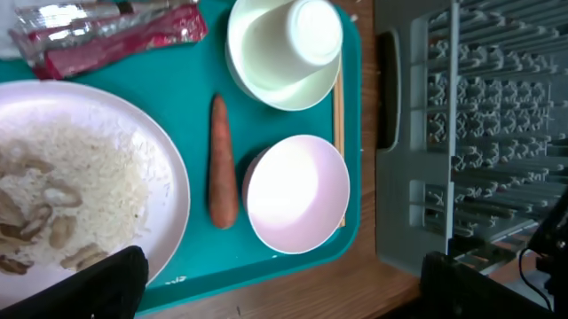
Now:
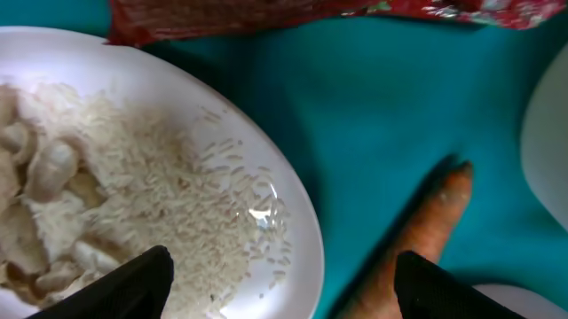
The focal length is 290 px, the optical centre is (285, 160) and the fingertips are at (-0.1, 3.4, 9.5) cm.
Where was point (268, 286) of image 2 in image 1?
[165, 196]
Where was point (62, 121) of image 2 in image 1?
[11, 137]
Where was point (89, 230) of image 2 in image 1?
[49, 185]
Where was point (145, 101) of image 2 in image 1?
[58, 112]
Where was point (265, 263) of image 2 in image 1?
[157, 181]
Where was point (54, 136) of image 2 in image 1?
[9, 145]
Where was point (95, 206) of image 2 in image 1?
[48, 171]
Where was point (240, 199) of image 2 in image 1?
[129, 147]
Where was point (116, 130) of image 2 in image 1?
[46, 131]
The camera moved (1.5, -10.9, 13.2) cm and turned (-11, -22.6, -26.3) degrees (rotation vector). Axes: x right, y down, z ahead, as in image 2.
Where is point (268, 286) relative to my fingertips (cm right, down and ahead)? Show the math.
Match in image 1: (165, 196)
Lens distortion: small
Without the rotation = (165, 196) rotated by (11, 22.6, 26.3) degrees = (291, 113)
Shift in y = 113 - 286 = -173 px
Pixels from centre = 113 - 160 = -47 px
Depth = (focal length × move down - pixels from centre × move ahead) / shift = (290 × (-10.9) - (-47) × 13.2) / (-173) = (-3161 - (-620.4)) / (-173) = -2540.6 / (-173) = 14.7 cm
Right of the camera = (x - centre x) × depth / focal length = (268 - 285) × 14.7 / 290 = -0.9 cm
Down from the camera = (y - centre y) × depth / focal length = (286 - 160) × 14.7 / 290 = 6.4 cm
Offset = (right, down, depth) - fingertips = (-0.9, 6.4, 14.7) - (-0.1, 3.4, 9.5) = (-0.8, 3.0, 5.2) cm
Between the fingers? no
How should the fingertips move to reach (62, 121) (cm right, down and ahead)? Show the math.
Match in image 1: (11, 137)
Lens distortion: small
Without the rotation = (11, 137) rotated by (11, 22.6, 26.3) degrees = (204, 14)
Shift in x = 204 - 62 = 142 px
Pixels from centre = 204 - 285 = -81 px
Depth = (focal length × move right - pixels from centre × move ahead) / shift = (290 × 1.5 - (-81) × 13.2) / 142 = (435 - (-1069.2)) / 142 = 1504.2 / 142 = 10.6 cm
Right of the camera ≈ -8.3 cm
Down from the camera ≈ -1.4 cm
Offset = (right, down, depth) - fingertips = (-8.3, -1.4, 10.6) - (-0.1, 3.4, 9.5) = (-8.2, -4.8, 1.1) cm
Between the fingers? no
